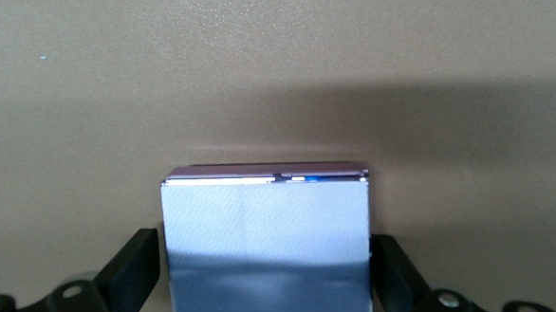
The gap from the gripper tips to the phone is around 34 mm.
